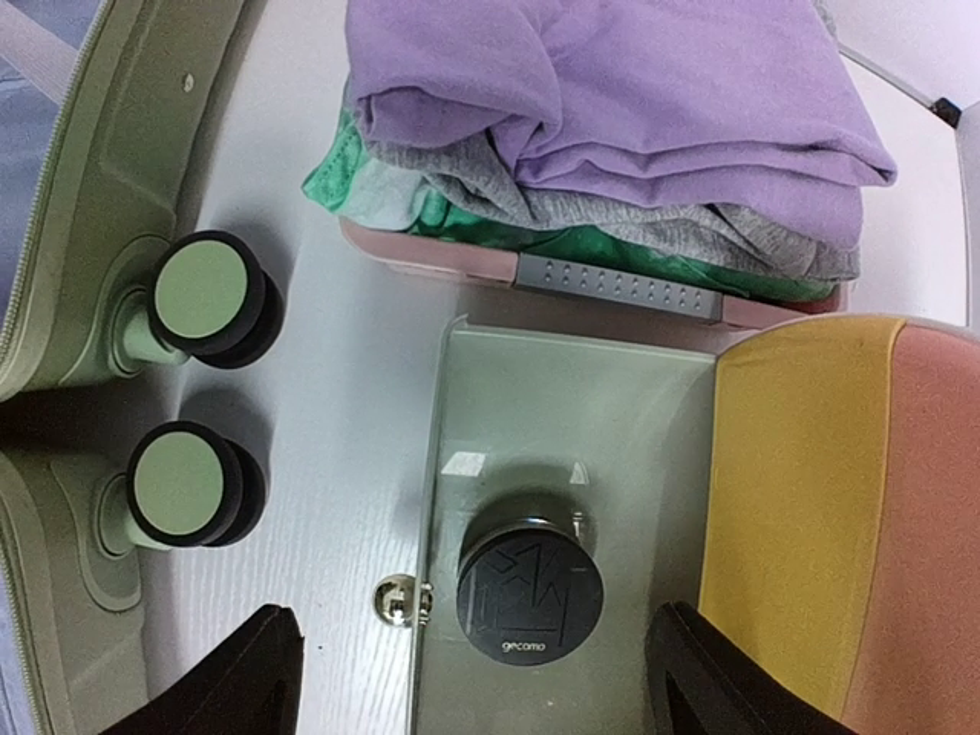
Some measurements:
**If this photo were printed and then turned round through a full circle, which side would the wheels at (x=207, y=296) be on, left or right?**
left

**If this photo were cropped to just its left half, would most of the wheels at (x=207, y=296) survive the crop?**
yes

